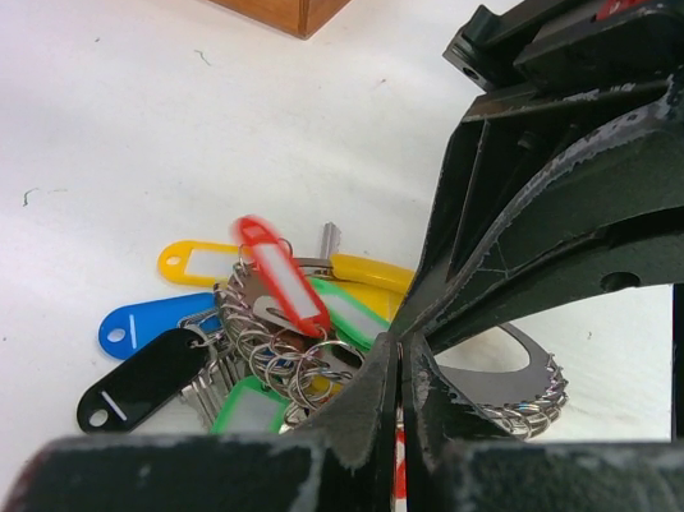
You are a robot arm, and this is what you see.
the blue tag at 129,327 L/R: Left.
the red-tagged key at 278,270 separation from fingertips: 57mm.
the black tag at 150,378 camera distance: 178mm.
